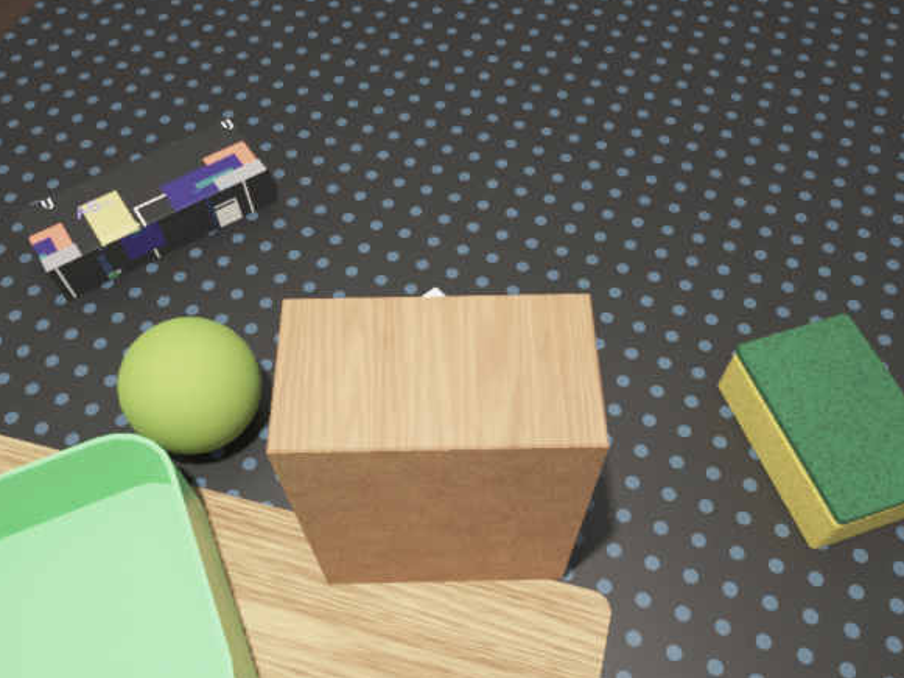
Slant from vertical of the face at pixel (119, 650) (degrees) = 90
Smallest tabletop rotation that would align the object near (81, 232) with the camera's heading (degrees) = 57
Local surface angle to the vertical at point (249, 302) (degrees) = 90
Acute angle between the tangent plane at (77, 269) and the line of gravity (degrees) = 0
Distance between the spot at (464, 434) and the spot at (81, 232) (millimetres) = 292
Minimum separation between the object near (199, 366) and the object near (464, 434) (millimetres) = 39
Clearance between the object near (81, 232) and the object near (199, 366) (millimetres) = 76
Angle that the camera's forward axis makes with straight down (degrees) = 33
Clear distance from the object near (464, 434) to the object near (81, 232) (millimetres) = 168
